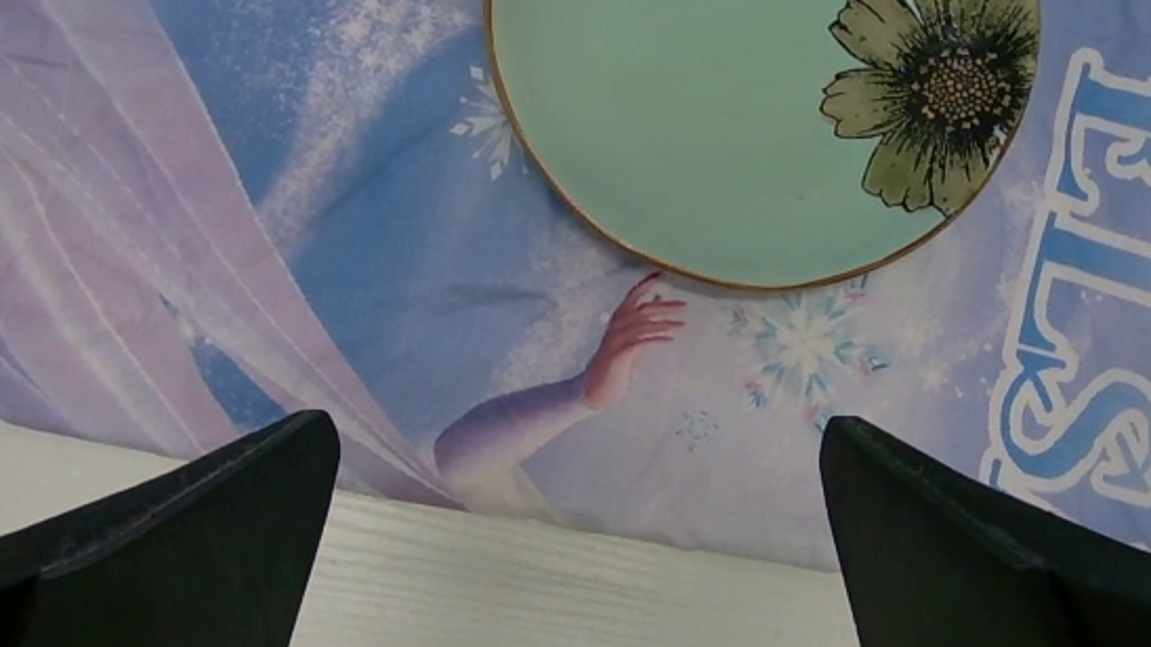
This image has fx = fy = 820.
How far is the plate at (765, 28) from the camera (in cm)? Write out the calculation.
Real span ≈ 19.5 cm
Edge pixels: (492, 54), (1036, 54)
Span in pixels = 1036 - 492 = 544 px
Depth = focal length · real span / span in pixels = 820 · 19.5 / 544 = 29.4 cm
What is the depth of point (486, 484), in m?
0.291
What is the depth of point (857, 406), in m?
0.306
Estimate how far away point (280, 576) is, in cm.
12.5
